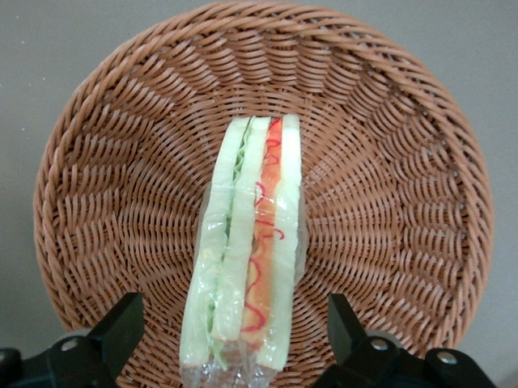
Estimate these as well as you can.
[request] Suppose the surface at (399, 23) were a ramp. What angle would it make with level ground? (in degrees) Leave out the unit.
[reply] 0
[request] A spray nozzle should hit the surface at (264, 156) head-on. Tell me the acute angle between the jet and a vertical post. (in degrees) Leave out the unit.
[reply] 40
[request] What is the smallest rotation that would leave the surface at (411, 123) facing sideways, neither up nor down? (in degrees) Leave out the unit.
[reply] 26
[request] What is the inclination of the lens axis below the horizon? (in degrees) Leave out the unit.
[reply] 80
